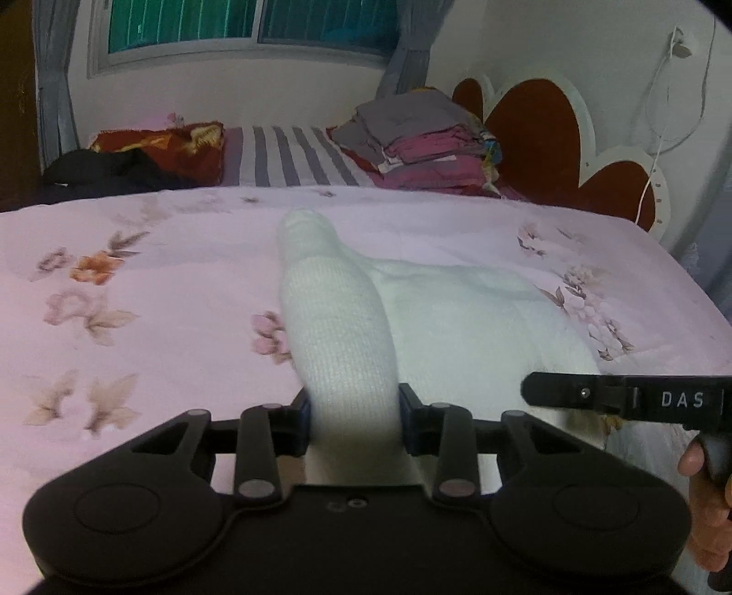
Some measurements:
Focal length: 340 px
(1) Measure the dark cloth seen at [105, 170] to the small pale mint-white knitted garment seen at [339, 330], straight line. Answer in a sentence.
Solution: Measured point to point, the dark cloth seen at [105, 170] and the small pale mint-white knitted garment seen at [339, 330] are 100.0 cm apart.
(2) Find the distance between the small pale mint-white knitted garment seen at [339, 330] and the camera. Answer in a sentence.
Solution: The range from the camera to the small pale mint-white knitted garment seen at [339, 330] is 14.8 cm.
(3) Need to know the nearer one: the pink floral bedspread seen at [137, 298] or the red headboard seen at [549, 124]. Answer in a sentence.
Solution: Checking the pink floral bedspread seen at [137, 298] against the red headboard seen at [549, 124], the one with less depth is the pink floral bedspread.
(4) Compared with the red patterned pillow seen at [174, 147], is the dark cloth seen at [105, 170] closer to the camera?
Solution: Yes
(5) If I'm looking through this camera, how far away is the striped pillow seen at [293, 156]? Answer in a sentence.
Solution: The striped pillow seen at [293, 156] appears at a camera distance of 124.2 cm.
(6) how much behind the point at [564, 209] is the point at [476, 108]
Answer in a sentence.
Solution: How much farther the point at [476, 108] is than the point at [564, 209] from the camera: 84.2 cm.
